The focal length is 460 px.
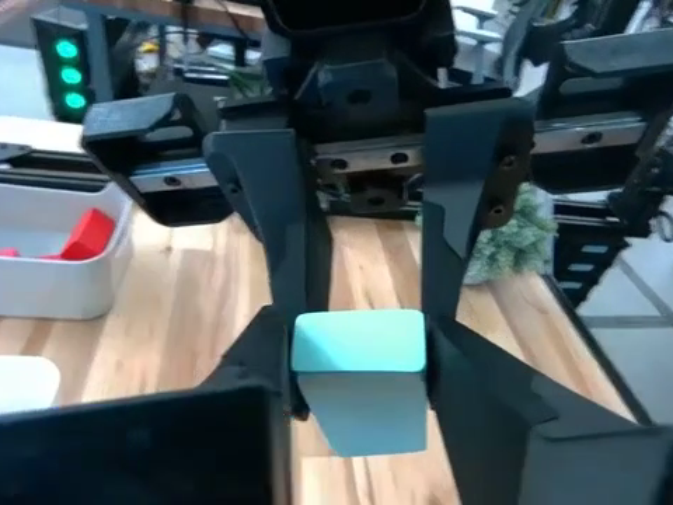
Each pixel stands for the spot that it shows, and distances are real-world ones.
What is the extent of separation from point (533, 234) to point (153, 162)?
0.440m

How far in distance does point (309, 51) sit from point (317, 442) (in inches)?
13.22

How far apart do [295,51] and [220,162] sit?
0.135 ft

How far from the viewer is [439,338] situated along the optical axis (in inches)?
3.69

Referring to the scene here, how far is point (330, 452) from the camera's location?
385 millimetres

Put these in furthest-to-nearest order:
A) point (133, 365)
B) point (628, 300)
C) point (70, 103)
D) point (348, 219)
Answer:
point (70, 103) → point (628, 300) → point (348, 219) → point (133, 365)

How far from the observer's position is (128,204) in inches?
18.43

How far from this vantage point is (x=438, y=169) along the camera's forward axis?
0.139 m

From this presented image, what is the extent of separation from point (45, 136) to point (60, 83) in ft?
6.374

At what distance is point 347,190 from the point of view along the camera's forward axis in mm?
173

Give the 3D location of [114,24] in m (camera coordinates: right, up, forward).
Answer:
(-0.790, 0.811, 1.642)

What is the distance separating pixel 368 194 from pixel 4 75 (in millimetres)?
3199

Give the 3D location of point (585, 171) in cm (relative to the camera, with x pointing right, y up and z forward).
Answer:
(8.4, 2.7, 15.0)

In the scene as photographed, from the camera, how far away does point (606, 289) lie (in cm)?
215.2

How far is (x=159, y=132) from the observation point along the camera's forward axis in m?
0.155

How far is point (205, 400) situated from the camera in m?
0.042

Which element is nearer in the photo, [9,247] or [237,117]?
[237,117]

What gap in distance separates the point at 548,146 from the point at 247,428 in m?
0.137

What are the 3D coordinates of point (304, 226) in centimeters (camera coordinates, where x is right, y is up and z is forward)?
(-0.9, 0.8, 13.7)

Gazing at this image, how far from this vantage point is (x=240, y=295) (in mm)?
504

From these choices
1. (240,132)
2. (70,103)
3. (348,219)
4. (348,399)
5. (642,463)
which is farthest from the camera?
(70,103)

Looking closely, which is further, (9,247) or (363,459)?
(9,247)

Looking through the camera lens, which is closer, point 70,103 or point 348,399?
point 348,399
